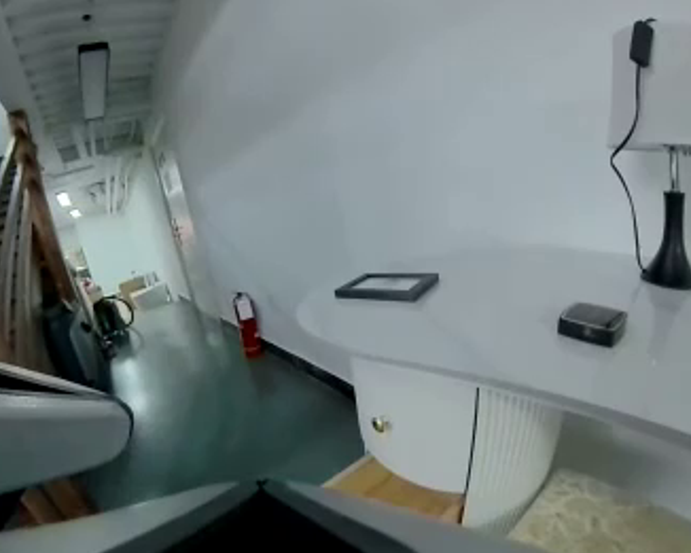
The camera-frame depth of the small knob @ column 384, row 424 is forty-seven centimetres.
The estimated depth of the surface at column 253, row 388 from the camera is one hundred seventy-one centimetres.
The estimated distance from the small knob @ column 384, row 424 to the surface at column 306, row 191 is one hundred eleven centimetres.
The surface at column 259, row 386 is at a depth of one hundred seventy-three centimetres.
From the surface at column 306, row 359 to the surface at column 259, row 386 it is thirty-two centimetres.
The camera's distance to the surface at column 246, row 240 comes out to one hundred ninety-six centimetres.
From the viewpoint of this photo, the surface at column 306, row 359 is one hundred seventy-seven centimetres away.
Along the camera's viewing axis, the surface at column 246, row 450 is one hundred twenty-one centimetres out.
